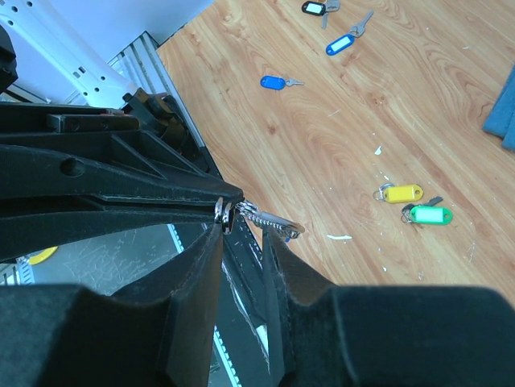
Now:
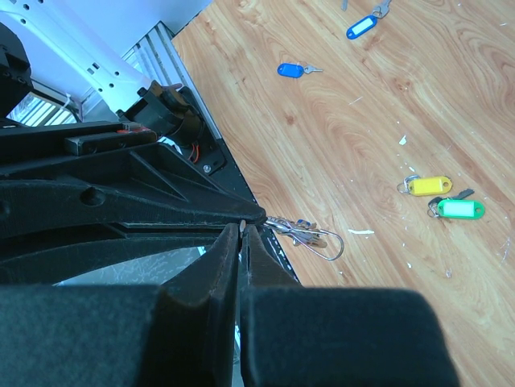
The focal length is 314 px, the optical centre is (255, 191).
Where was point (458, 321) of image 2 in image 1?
hidden
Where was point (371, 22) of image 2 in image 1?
[348, 41]
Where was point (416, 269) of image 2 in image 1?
[391, 272]
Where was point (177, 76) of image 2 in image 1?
[161, 85]
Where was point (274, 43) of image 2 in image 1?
[258, 57]
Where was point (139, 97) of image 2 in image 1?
[124, 103]
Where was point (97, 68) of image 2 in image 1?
[83, 72]
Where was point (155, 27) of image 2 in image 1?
[140, 37]
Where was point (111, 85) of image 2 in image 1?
[96, 89]
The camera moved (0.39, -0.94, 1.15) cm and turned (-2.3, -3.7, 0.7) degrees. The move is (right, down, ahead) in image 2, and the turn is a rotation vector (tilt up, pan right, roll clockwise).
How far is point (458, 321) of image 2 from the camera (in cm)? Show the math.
Match in image 1: hidden, so can't triangulate
Depth ≈ 36.0 cm
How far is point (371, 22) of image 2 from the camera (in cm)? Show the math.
Match in image 1: (348, 41)
Lens distortion: small
With the camera's turn undone = (348, 41) rotated by (2.3, 3.7, -0.7) degrees = (371, 20)
Shift in y = 20 − 22 = -2 px, too small to triangulate
Depth ≈ 48.1 cm
